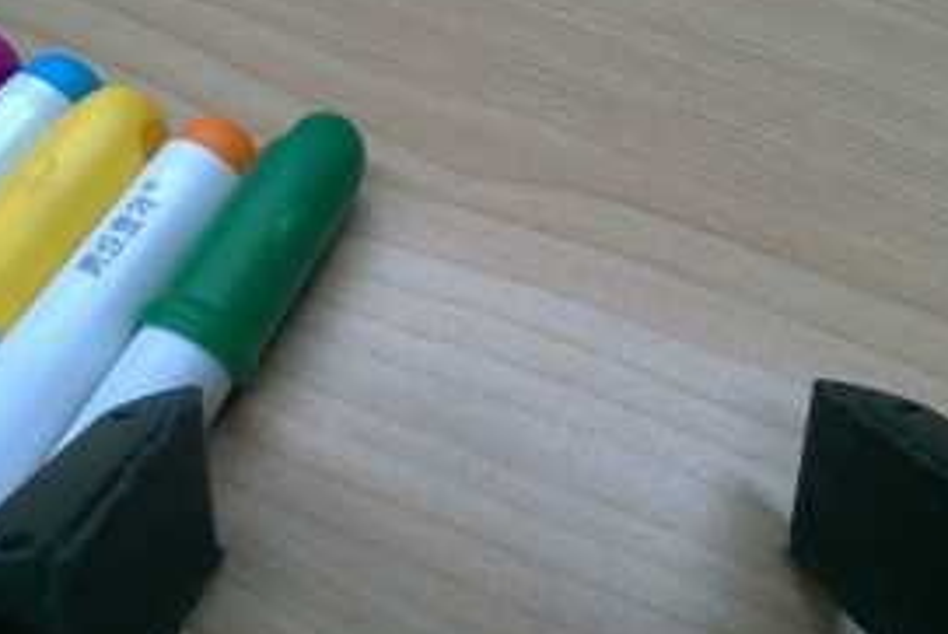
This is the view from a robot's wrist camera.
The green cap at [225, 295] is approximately 1.5 cm in width.
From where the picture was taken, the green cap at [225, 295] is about 9.2 cm away.
